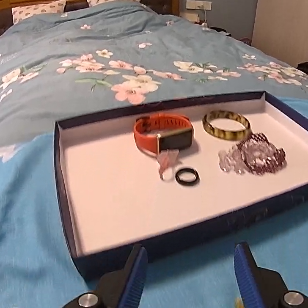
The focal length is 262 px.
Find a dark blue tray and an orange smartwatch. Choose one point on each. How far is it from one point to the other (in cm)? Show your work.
Dark blue tray: pixel (212, 222), depth ≈ 17.8 cm
Orange smartwatch: pixel (162, 135), depth ≈ 25.5 cm
Difference in the image plane ≈ 8.6 cm
Depth difference = 25.5 − 17.8 = 7.7 cm
Straight-line distance = √(difference in the image plane² + depth difference²) = √(8.6² + 7.7²) = 11.5 cm
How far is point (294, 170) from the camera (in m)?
0.274
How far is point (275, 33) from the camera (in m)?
2.074
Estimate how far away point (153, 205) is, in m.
0.220
